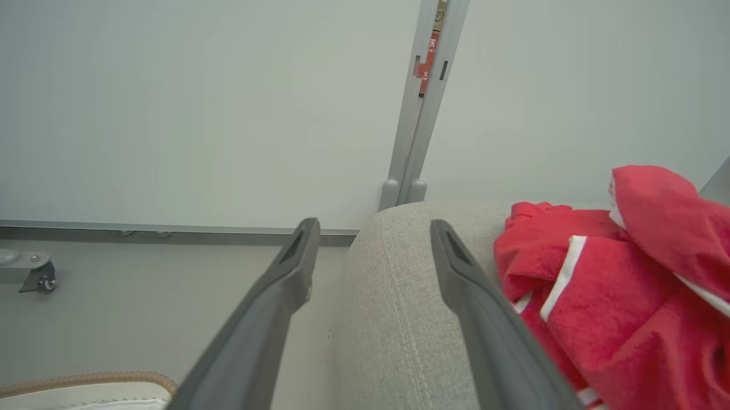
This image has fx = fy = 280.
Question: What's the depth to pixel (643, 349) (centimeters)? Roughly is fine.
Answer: 14

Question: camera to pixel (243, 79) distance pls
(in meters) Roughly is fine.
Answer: 0.50

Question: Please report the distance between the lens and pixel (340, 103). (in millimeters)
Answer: 548

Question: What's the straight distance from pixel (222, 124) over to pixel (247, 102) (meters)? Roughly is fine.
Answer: 0.07

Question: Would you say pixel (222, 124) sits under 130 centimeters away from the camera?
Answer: Yes.

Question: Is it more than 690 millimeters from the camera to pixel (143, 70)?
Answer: No.

